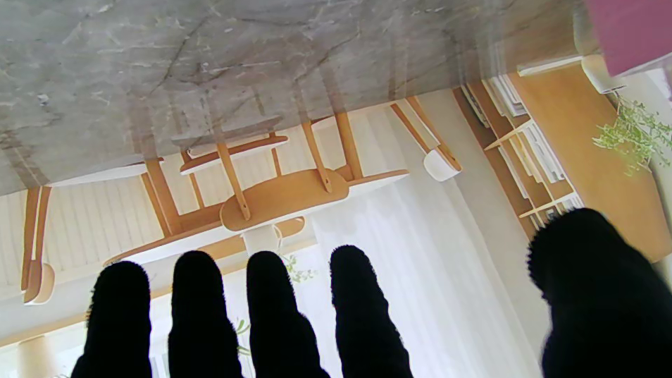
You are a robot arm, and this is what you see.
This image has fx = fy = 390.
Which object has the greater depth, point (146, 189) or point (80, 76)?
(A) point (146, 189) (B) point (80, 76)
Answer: A
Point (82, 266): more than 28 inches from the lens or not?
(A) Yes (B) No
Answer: B
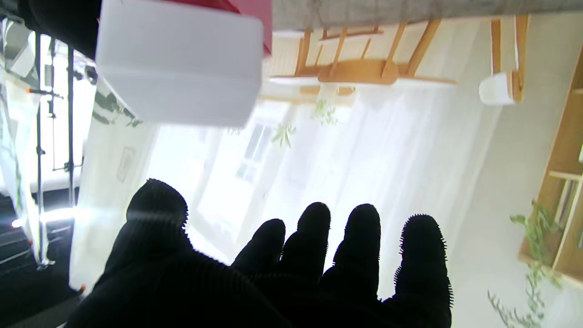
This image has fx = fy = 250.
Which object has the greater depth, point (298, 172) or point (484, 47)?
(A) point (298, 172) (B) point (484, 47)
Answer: A
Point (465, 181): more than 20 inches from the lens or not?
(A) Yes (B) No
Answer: B
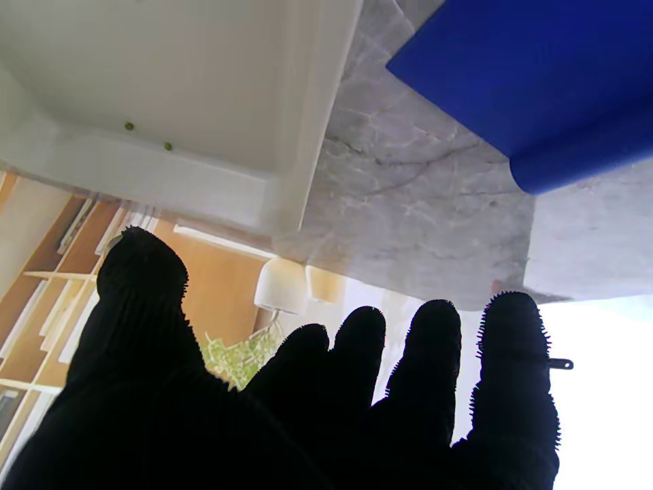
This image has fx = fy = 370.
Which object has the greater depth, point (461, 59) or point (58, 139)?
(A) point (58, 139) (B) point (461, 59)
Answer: A
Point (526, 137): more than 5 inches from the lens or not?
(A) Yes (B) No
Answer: A
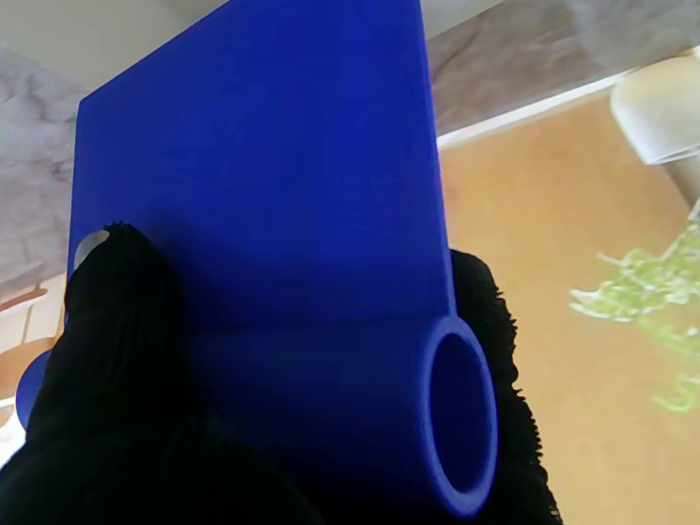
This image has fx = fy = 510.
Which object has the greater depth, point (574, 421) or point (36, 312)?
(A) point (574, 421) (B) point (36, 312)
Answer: B
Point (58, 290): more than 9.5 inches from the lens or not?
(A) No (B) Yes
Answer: B
